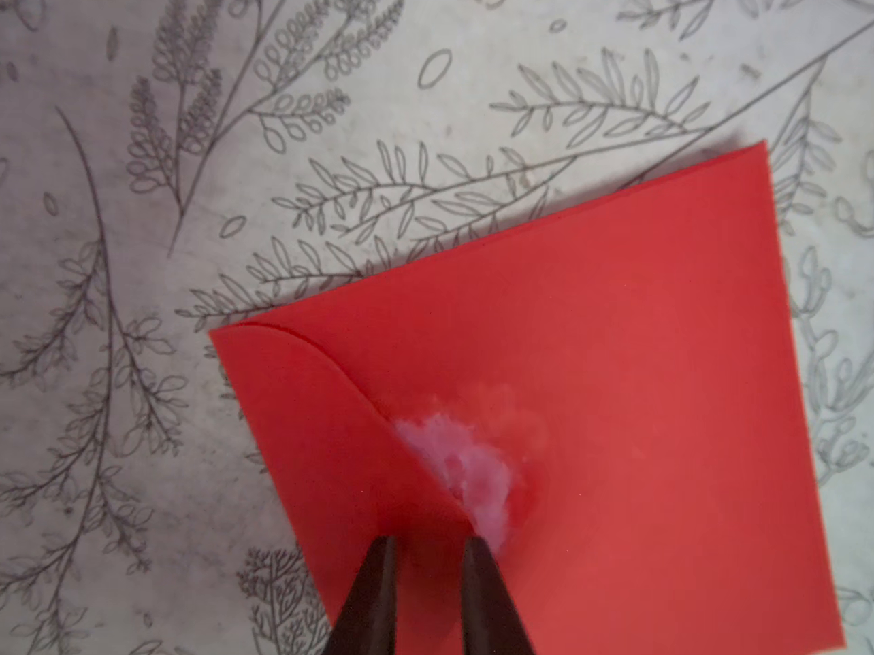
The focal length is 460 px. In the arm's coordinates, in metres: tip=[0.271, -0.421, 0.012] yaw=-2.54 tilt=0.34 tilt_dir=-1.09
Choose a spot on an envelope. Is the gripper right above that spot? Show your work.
Envelope: pixel (615, 364)
Where the gripper would land: (440, 552)
Error right in the image ≈ 0.035 m
Error up in the image ≈ 0.038 m
Image right, in the arm's axes = (cos(yaw), sin(yaw)) = (cos(-2.54), sin(-2.54)) = (-0.824, -0.566)
Image up, in the arm's axes = (-sin(yaw), cos(yaw)) = (0.566, -0.824)
Move = error right · image right + error up · image up = 0.035 · (-0.824, -0.566) + 0.038 · (0.566, -0.824) = (-0.007, -0.051) m
New position = tip + move = (0.271, -0.421) + (-0.007, -0.051) = (0.264, -0.472) m
Distance to move = √((-0.007)² + (-0.051)²) = 0.051 m
Lined up (within 0.02 m)? 0.051 ≥ 0.02, so no
